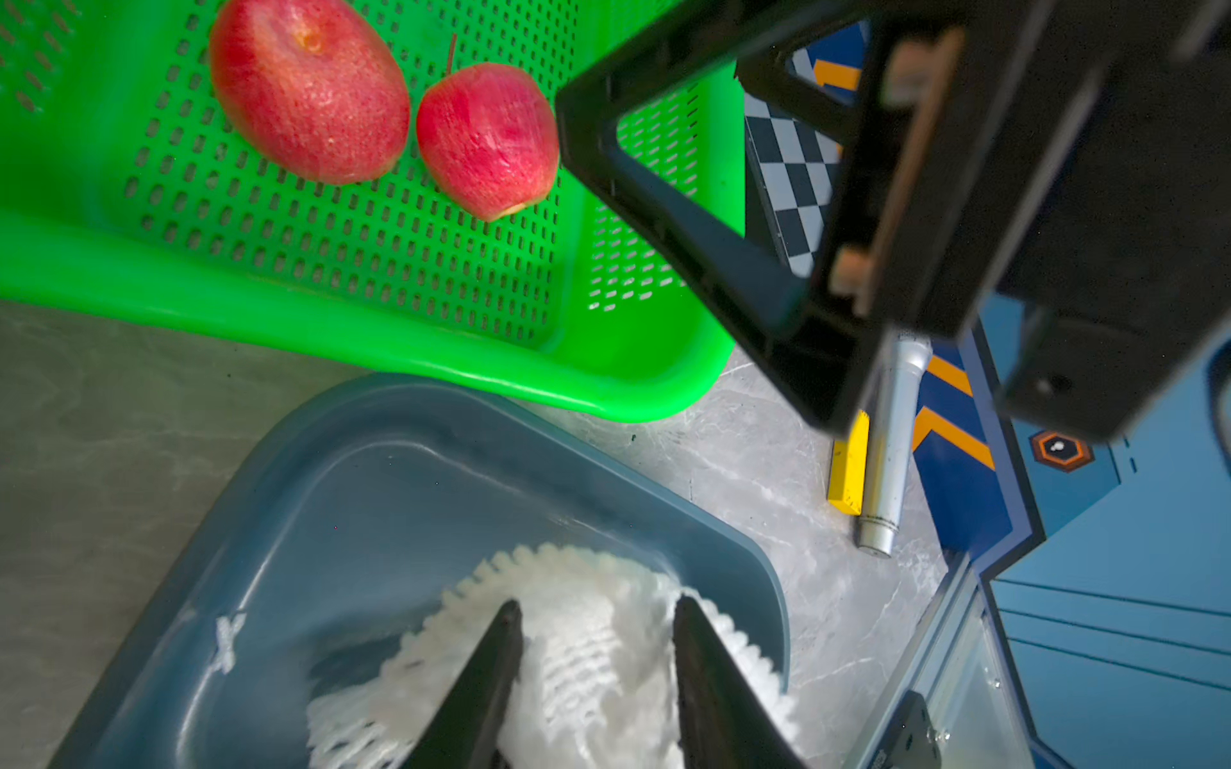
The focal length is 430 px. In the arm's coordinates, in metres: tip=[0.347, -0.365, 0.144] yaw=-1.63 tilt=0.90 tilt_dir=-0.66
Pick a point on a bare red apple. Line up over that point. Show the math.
Bare red apple: pixel (309, 84)
Where the gripper would land: (441, 556)
Offset right in the image ≈ -0.071 m
Offset up in the image ≈ 0.150 m
Image right, in the arm's axes = (cos(yaw), sin(yaw)) = (cos(-1.63), sin(-1.63)) = (-0.059, -0.998)
Image up, in the arm's axes = (-sin(yaw), cos(yaw)) = (0.998, -0.059)
Move = offset right × image right + offset up × image up = -0.071 × (-0.059, -0.998) + 0.150 × (0.998, -0.059) = (0.154, 0.062) m
New position = tip + move = (0.347, -0.365) + (0.154, 0.062) = (0.501, -0.303) m
Length of the move = √(0.154² + 0.062²) = 0.166 m
Lined up before the move (within 0.02 m)? 0.166 ≥ 0.02, so no
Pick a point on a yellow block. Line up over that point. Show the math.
Yellow block: pixel (848, 466)
Where the gripper would land: (441, 556)
Offset right in the image ≈ 0.339 m
Offset up in the image ≈ 0.043 m
Image right, in the arm's axes = (cos(yaw), sin(yaw)) = (cos(-1.63), sin(-1.63)) = (-0.059, -0.998)
Image up, in the arm's axes = (-sin(yaw), cos(yaw)) = (0.998, -0.059)
Move = offset right × image right + offset up × image up = 0.339 × (-0.059, -0.998) + 0.043 × (0.998, -0.059) = (0.023, -0.341) m
New position = tip + move = (0.347, -0.365) + (0.023, -0.341) = (0.370, -0.706) m
Length of the move = √(0.023² + (-0.341)²) = 0.342 m
Lined up before the move (within 0.02 m)? 0.342 ≥ 0.02, so no
